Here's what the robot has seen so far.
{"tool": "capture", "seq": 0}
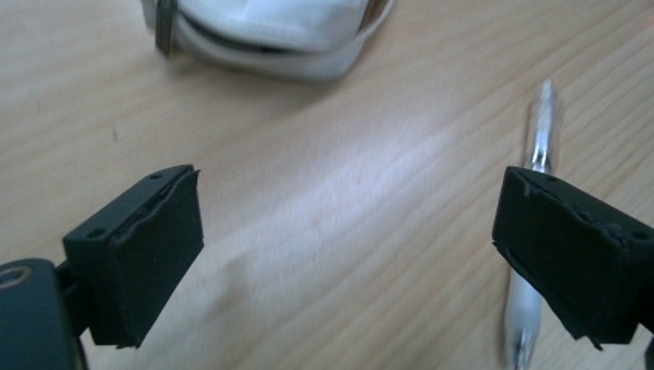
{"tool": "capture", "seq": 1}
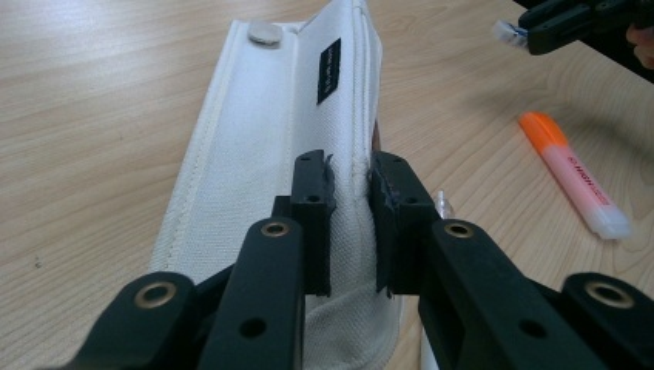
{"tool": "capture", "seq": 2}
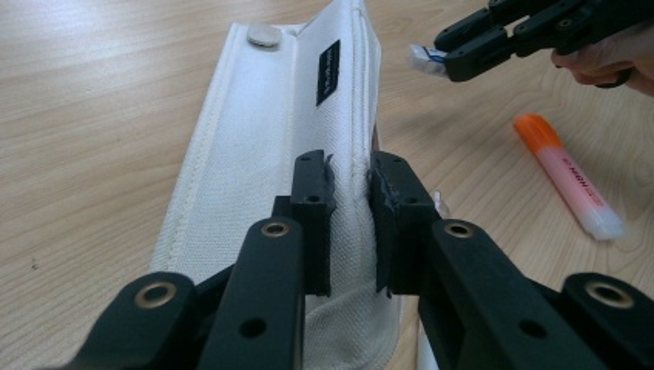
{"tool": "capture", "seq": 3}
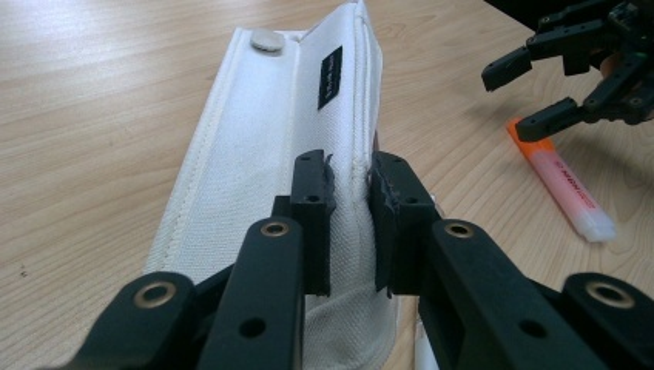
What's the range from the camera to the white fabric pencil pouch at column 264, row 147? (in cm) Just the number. 20.4
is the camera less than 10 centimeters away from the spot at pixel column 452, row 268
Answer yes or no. yes
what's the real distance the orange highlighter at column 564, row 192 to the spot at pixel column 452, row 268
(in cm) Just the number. 25.0
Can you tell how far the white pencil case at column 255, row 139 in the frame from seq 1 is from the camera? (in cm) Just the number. 20.6
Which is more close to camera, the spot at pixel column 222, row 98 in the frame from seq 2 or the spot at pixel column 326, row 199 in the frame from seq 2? spot at pixel column 326, row 199 in the frame from seq 2
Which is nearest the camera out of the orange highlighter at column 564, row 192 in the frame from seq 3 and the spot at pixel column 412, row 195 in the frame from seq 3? spot at pixel column 412, row 195 in the frame from seq 3
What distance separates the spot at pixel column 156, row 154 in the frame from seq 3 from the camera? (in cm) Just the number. 19.7
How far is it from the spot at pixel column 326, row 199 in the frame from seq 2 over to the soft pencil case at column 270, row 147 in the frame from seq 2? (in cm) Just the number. 12.4
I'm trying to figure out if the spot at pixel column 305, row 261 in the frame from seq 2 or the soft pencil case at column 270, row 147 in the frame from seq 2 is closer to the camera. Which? spot at pixel column 305, row 261 in the frame from seq 2
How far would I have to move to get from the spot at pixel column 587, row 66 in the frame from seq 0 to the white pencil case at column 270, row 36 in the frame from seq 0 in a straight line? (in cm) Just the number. 18.7
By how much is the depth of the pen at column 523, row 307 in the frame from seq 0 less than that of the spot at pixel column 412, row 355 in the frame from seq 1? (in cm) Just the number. 3.1
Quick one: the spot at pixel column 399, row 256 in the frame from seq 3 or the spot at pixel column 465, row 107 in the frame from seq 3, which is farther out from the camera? spot at pixel column 465, row 107 in the frame from seq 3
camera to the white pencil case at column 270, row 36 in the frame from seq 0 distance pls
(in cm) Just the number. 14.9
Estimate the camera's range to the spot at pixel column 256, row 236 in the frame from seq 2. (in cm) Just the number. 7.4
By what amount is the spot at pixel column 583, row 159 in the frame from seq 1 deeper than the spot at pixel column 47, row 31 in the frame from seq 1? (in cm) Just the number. 6.0
